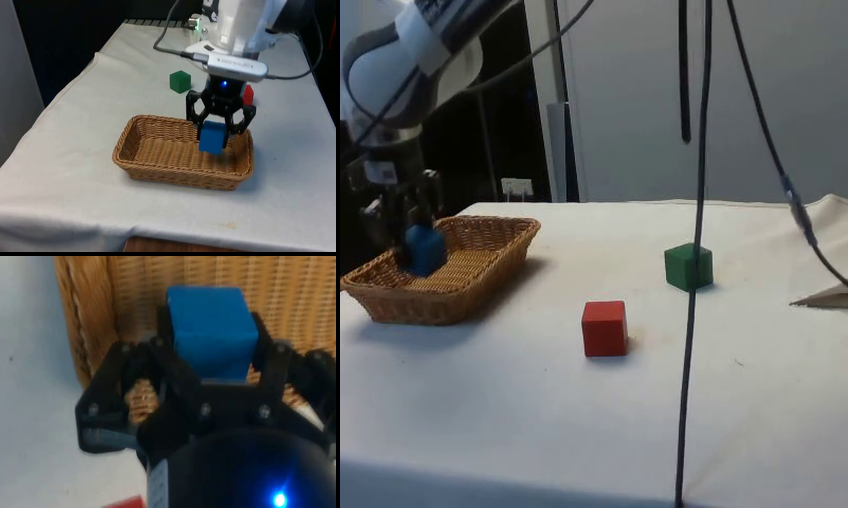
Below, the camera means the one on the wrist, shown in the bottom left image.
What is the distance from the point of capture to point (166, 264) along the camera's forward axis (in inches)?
11.77

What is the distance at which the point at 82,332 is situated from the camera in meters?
0.266

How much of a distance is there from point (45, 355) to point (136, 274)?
0.360 feet

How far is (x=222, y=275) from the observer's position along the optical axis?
31.2 centimetres

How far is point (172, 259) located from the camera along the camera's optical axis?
297 mm

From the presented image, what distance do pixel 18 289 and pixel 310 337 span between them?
25.3 cm

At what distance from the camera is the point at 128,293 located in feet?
1.005

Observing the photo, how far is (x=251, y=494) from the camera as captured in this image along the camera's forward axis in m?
0.106

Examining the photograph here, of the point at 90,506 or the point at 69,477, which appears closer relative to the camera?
the point at 69,477

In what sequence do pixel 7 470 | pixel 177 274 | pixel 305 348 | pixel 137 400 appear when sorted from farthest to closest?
pixel 7 470, pixel 305 348, pixel 137 400, pixel 177 274

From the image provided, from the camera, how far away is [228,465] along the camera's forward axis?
113mm

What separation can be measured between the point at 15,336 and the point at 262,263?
20.8cm

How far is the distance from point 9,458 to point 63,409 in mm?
84

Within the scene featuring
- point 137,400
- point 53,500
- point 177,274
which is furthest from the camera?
point 53,500

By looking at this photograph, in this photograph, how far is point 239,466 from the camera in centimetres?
11.2

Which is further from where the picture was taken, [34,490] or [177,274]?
[34,490]

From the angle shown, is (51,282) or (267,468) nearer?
(267,468)

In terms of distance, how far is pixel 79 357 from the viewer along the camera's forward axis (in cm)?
27.8

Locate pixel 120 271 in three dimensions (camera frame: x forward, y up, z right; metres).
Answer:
(0.295, 0.083, -0.036)

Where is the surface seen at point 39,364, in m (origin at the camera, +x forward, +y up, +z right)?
(0.345, 0.015, -0.112)

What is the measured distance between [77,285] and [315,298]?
20.6cm

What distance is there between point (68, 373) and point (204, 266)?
152mm

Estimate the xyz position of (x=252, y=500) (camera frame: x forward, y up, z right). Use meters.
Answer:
(0.104, -0.031, 0.022)
